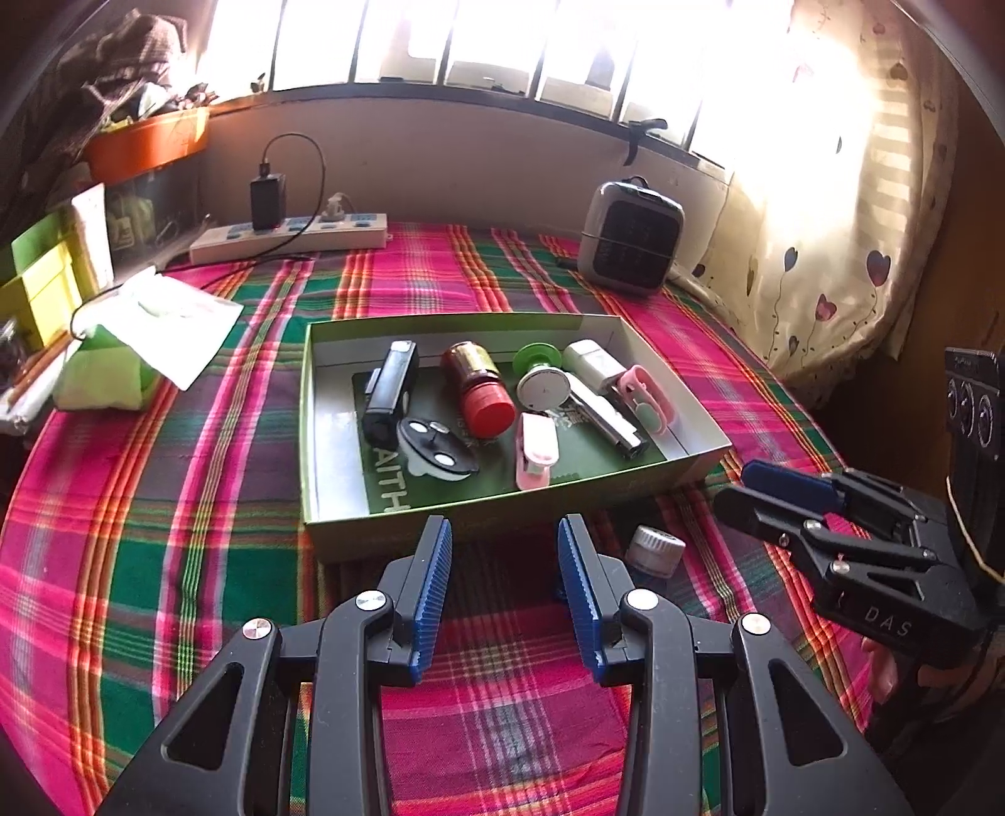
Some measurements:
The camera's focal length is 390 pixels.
> The shallow green-and-white box located at [353, 483] is how far from the camera?
(A) 0.184 m
(B) 0.093 m
A
> How broad is the red cap located at [487, 406]?
0.027 m
> Please tell me the depth of the red cap located at [487, 406] as seen from the camera.
(A) 0.097 m
(B) 0.203 m
(C) 0.423 m
B
